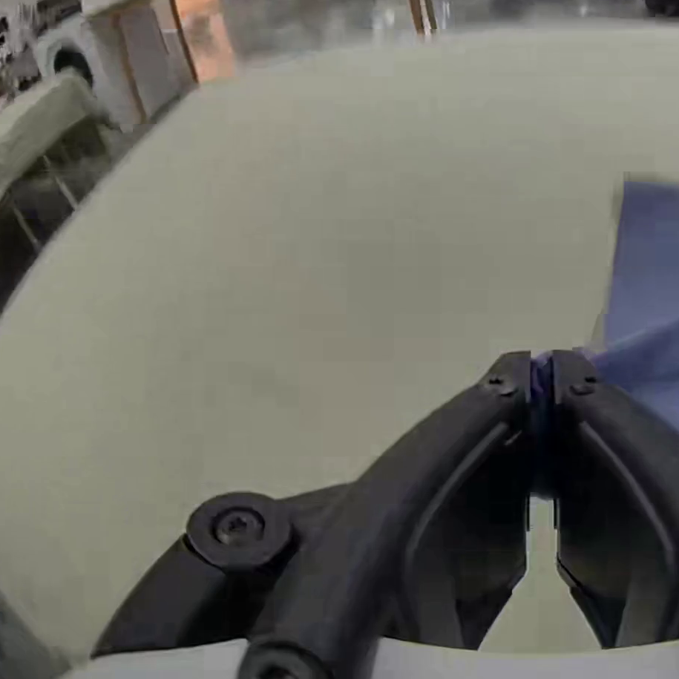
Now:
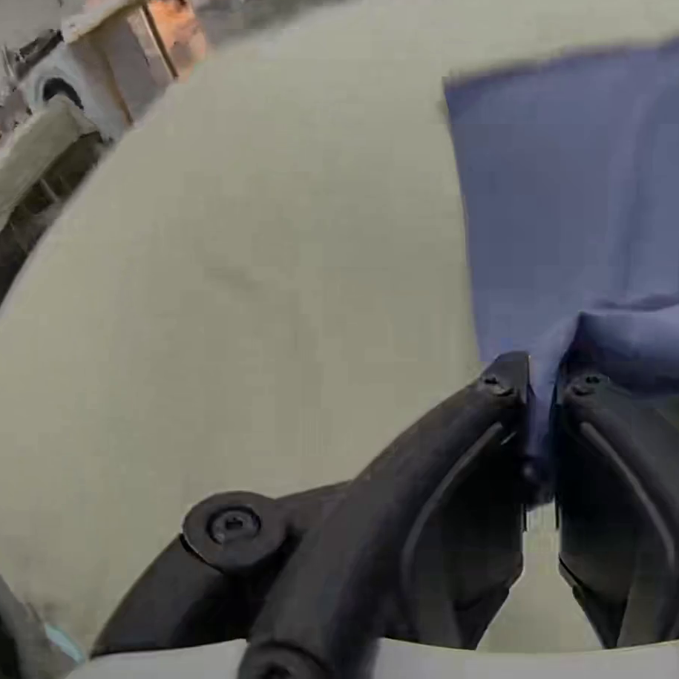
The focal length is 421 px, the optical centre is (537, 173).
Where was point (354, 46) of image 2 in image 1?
[387, 105]
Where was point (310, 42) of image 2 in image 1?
[339, 85]
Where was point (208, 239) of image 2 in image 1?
[236, 329]
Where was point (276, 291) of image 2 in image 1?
[321, 417]
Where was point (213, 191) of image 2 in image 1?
[237, 265]
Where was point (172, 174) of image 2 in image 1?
[188, 224]
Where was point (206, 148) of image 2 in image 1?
[226, 202]
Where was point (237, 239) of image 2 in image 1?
[270, 340]
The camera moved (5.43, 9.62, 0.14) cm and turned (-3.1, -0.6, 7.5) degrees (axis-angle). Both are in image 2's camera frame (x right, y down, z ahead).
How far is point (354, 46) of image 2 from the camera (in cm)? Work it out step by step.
In image 1: (387, 105)
Lens distortion: too large to triangulate
Estimated depth ~ 62.3 cm
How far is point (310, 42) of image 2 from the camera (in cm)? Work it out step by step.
In image 1: (339, 85)
Lens distortion: too large to triangulate
Estimated depth ~ 70.1 cm
